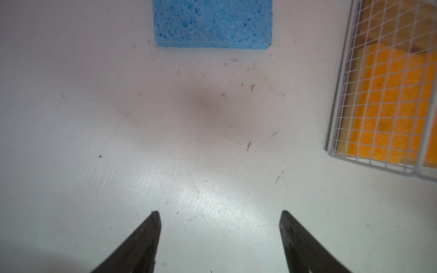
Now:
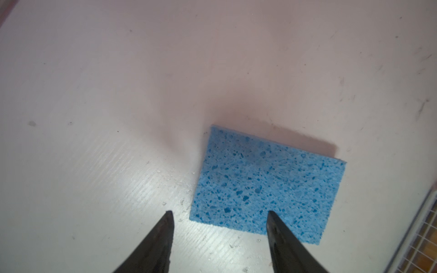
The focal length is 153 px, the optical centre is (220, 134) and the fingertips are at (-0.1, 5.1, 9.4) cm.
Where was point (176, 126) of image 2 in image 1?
out of view
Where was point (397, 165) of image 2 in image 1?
out of view
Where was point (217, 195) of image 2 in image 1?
[172, 12]
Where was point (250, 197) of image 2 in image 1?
[201, 8]
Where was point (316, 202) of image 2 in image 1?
[257, 3]
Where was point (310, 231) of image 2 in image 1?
[261, 31]
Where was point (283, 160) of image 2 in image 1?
out of view
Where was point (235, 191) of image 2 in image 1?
[186, 5]
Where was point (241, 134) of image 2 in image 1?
out of view
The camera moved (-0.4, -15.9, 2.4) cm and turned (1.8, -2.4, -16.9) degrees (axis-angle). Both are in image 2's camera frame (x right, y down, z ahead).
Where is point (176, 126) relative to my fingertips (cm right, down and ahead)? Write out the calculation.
Same point in image 1: out of view, so can't triangulate
Depth by eye ≈ 13.0 cm
Right of the camera = (x - centre x) × depth / focal length = (176 - 220) × 13.0 / 153 = -3.7 cm
Down from the camera = (y - centre y) × depth / focal length = (126 - 134) × 13.0 / 153 = -0.7 cm
From the fingertips = (right, down, depth) - fingertips = (-3.7, -0.7, 13.0) - (-0.1, 5.1, 9.4) = (-3.6, -5.8, 3.6) cm
Is that point where the fingertips would close? no
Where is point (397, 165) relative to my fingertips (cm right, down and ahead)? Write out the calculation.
Same point in image 1: out of view, so can't triangulate
Depth by eye ≈ 15.1 cm
Right of the camera ≈ 17.6 cm
Down from the camera ≈ 2.9 cm
From the fingertips = (right, down, depth) - fingertips = (17.6, 2.9, 15.1) - (-0.1, 5.1, 9.4) = (17.7, -2.2, 5.7) cm
Is that point where the fingertips would close? no
